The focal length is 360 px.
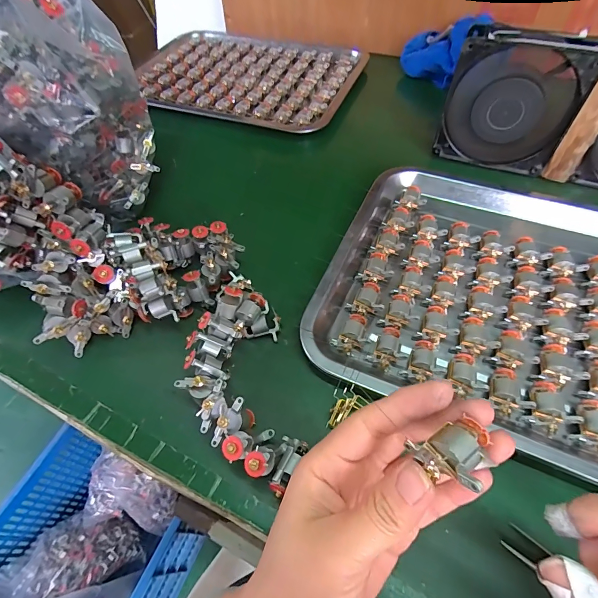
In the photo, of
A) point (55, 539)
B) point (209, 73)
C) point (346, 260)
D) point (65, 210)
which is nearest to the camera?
point (65, 210)

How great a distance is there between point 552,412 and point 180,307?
0.931 ft

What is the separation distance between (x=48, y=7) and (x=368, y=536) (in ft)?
1.39

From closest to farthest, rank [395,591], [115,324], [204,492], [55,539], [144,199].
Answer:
[395,591]
[204,492]
[115,324]
[144,199]
[55,539]

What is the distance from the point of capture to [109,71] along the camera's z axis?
0.945ft

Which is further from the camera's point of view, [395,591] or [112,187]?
[112,187]

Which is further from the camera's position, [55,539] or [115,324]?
[55,539]

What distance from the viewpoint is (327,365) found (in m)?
0.27

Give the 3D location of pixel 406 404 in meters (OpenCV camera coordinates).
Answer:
(0.048, 0.047, 0.161)

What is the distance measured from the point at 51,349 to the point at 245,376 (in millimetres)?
166

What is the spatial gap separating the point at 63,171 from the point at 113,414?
213 millimetres

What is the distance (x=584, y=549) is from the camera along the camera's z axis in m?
0.15

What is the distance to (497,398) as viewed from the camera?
0.25 meters

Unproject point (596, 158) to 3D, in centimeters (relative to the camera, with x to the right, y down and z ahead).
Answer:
(31.1, -14.7, 37.5)

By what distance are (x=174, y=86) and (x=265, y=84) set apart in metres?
0.14

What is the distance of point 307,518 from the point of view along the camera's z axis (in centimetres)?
16.0

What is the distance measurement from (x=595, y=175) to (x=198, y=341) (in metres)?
0.44

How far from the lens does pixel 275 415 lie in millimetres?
260

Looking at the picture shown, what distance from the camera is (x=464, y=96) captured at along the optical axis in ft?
1.21

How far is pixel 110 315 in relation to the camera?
0.30 metres

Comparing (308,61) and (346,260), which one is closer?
(346,260)

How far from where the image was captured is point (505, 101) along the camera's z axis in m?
0.36

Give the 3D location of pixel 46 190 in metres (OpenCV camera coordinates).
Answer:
(-0.183, -0.078, 0.260)
